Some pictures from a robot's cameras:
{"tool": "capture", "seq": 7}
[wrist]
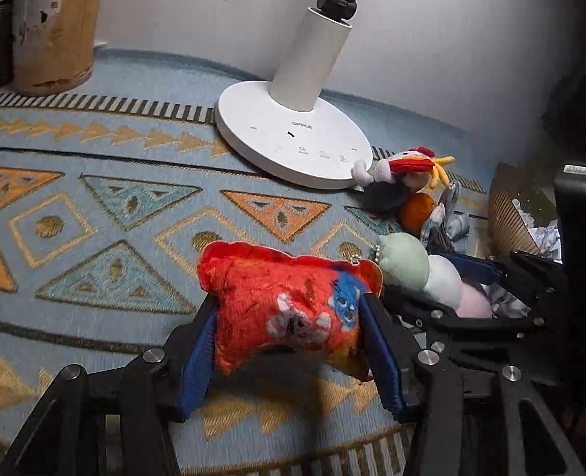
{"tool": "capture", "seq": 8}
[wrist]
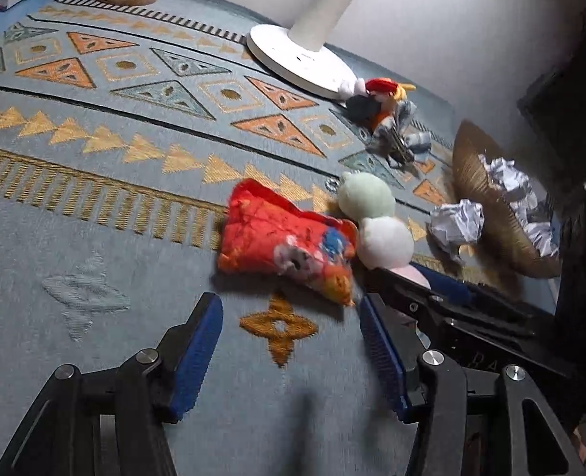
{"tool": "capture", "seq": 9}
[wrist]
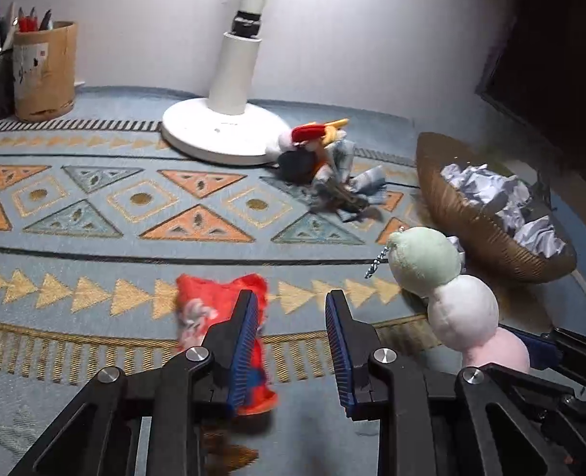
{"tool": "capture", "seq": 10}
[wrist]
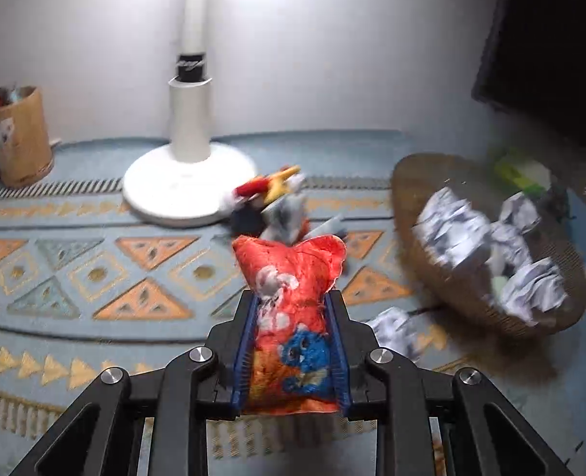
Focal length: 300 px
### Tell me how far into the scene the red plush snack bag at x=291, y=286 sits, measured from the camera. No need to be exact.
approx. 5 inches

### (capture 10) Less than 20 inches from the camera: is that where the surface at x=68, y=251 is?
yes

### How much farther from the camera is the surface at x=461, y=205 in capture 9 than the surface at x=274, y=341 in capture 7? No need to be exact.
6 inches

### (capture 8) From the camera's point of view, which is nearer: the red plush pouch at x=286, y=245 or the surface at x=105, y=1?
the red plush pouch at x=286, y=245

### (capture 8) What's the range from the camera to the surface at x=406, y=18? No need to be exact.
approx. 14 inches

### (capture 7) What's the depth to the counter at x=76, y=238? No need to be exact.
approx. 5 inches

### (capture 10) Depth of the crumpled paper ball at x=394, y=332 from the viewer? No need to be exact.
approx. 7 inches

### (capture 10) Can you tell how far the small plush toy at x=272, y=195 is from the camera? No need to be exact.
approx. 10 inches

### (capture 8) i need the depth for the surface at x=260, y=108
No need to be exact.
approx. 10 inches

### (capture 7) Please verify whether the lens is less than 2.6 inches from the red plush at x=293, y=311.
no

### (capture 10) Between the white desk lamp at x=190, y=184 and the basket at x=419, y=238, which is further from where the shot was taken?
the white desk lamp

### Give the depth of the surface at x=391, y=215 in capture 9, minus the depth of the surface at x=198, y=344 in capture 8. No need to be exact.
9 inches

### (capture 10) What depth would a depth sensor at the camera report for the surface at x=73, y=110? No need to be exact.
approx. 12 inches

